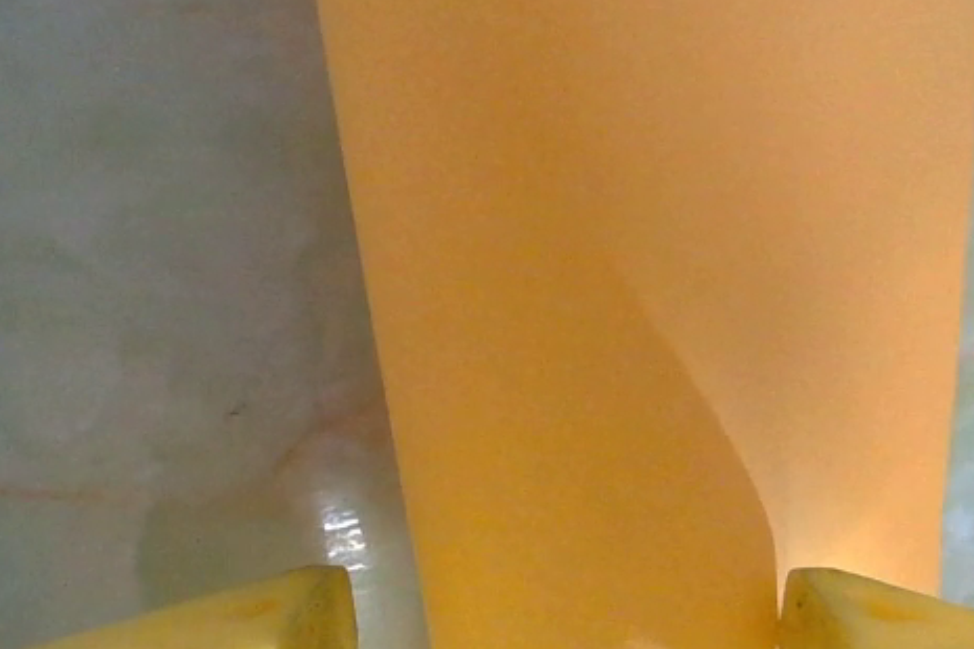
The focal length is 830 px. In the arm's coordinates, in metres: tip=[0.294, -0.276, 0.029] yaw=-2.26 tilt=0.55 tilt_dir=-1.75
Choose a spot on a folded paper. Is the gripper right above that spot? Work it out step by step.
Folded paper: pixel (644, 220)
Going straight down, the gripper lands at: (528, 517)
Gap right in the picture ≈ 0.015 m
Gap up in the picture ≈ 0.037 m
Picture right, in the arm's axes = (cos(yaw), sin(yaw)) = (cos(-2.26), sin(-2.26)) = (-0.636, -0.772)
Picture up, in the arm's axes = (-sin(yaw), cos(yaw)) = (0.772, -0.636)
Move = gap right × picture right + gap up × picture up = 0.015 × (-0.636, -0.772) + 0.037 × (0.772, -0.636) = (0.019, -0.035) m
Goal = tip + move = (0.294, -0.276) + (0.019, -0.035) = (0.313, -0.311) m
Distance to move = √(0.019² + (-0.035)²) = 0.040 m
Lined up (within 0.02 m)? 0.040 ≥ 0.02, so no
